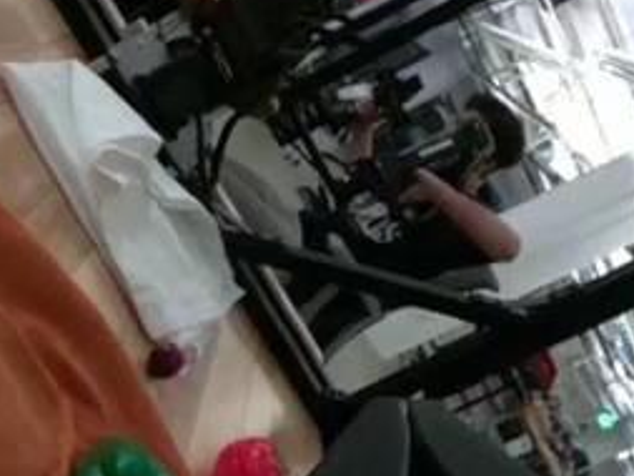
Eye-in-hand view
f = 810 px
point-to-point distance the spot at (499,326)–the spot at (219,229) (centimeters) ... 32
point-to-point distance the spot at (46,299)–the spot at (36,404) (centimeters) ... 6
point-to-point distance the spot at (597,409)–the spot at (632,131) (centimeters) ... 154
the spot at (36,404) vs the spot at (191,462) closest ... spot at (36,404)
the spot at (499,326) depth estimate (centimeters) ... 86
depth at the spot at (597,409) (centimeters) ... 438
